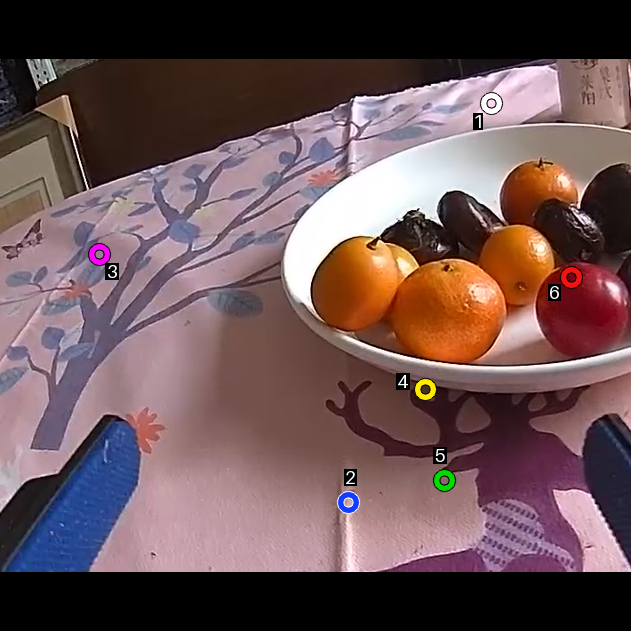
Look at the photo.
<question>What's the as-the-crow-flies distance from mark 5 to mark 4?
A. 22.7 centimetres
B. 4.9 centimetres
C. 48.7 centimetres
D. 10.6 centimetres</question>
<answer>B.</answer>
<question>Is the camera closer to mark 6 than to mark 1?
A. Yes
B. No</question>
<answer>A.</answer>
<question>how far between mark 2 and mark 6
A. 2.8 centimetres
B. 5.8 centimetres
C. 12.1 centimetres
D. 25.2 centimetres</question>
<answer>C.</answer>
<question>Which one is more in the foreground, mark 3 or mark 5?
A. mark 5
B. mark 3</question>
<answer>A.</answer>
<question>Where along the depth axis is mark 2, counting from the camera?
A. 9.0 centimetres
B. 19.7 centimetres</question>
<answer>B.</answer>
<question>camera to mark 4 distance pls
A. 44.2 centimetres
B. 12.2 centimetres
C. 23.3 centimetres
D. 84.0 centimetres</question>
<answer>C.</answer>
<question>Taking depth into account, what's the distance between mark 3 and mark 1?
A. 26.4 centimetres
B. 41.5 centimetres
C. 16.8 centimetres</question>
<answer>B.</answer>
